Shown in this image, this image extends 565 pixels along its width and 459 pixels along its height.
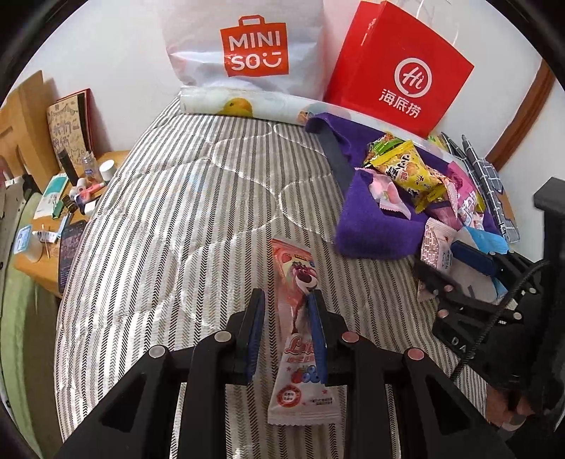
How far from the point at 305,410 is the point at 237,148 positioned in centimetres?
24.9

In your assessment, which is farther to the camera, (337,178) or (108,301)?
(337,178)

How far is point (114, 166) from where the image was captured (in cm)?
31.4

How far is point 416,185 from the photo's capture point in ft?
0.661

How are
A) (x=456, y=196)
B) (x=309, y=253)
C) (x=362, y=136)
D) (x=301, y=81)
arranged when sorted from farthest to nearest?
(x=362, y=136) > (x=301, y=81) > (x=456, y=196) > (x=309, y=253)

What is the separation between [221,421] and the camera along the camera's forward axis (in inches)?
1.77

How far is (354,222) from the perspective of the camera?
16.6 cm

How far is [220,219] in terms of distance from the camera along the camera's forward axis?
0.168 m

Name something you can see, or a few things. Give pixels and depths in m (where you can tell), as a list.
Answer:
- long pink strawberry-bear snack packet [300,339]: 0.121 m
- cluttered wooden bedside table [63,198]

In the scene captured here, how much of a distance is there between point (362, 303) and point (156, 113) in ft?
1.788

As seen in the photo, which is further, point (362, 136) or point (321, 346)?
point (362, 136)

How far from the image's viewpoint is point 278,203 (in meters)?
0.196

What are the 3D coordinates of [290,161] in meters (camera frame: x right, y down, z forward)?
(0.004, -0.089, 0.236)

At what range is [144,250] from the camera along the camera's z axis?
135mm

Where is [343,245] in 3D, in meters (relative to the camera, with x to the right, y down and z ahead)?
(0.045, 0.004, 0.173)

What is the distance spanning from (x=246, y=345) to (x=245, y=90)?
1.011 feet

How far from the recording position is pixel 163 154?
0.644ft

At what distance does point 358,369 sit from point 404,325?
12.1cm
